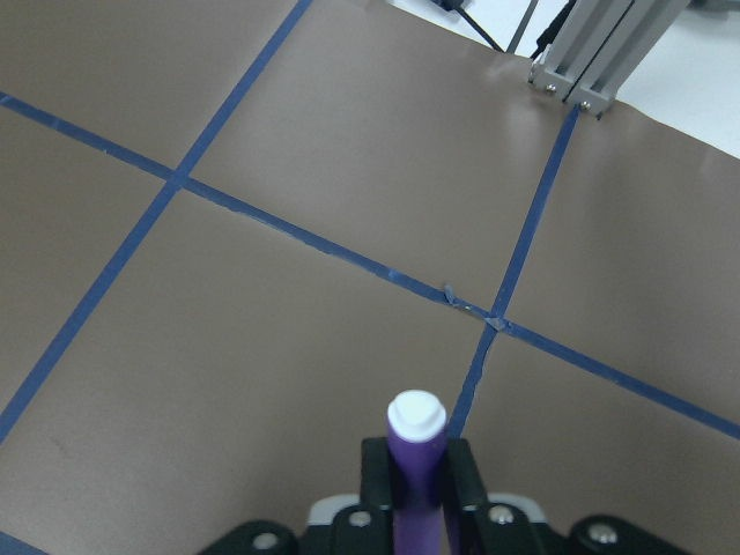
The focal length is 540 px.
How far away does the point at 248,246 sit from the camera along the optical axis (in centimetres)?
37.0

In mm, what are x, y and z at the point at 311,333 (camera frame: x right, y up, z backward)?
(-41, -36, -354)

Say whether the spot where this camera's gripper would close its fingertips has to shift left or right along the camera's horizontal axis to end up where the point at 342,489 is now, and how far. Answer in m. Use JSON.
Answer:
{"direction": "left", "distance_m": 0.031}

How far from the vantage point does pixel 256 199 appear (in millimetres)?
384

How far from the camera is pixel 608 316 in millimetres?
388

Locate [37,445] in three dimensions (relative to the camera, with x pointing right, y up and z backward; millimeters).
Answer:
(-193, -96, -308)

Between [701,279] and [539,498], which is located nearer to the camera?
[539,498]

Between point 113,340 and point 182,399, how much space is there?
0.190 feet

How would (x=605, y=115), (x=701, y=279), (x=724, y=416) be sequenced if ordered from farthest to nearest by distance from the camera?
(x=605, y=115) → (x=701, y=279) → (x=724, y=416)

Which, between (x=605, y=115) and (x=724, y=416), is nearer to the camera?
(x=724, y=416)

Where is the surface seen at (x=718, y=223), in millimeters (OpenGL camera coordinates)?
(279, 45, -432)

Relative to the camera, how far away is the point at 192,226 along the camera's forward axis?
37.0cm

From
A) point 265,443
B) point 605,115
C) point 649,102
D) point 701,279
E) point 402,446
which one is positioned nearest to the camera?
point 402,446

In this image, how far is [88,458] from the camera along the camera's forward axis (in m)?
0.309

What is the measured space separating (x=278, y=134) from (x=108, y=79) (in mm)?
135

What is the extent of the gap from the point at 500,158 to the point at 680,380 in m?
0.209

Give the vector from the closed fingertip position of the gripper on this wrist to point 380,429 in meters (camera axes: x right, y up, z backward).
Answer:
(-0.007, -0.037, -0.177)

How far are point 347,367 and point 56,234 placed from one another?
21.2cm

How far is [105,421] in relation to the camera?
1.041 feet

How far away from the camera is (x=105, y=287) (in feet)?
1.137

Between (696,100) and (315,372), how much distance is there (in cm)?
45.7

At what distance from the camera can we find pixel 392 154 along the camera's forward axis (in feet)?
1.357

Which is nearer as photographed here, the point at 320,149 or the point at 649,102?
the point at 320,149

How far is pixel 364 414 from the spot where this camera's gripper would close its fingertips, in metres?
0.182

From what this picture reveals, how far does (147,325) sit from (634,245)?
35.6cm

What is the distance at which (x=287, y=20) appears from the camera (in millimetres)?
449

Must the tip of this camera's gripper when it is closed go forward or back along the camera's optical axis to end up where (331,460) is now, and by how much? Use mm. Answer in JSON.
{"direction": "forward", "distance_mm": 166}
